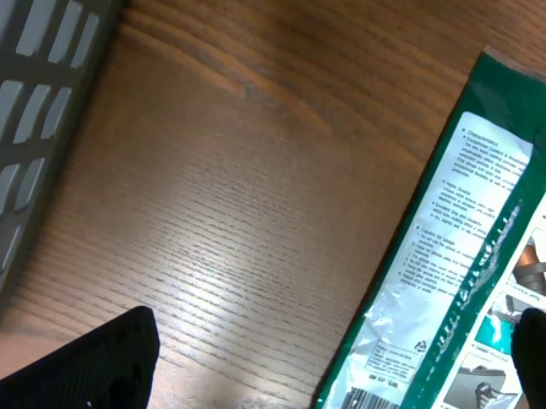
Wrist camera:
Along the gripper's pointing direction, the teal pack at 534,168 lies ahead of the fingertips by 16.5 centimeters.
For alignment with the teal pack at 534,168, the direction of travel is right.
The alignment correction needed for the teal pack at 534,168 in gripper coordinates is 13.0 centimeters right and 2.8 centimeters down.
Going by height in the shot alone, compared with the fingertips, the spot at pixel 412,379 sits lower.
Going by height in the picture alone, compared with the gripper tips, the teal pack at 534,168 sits higher.
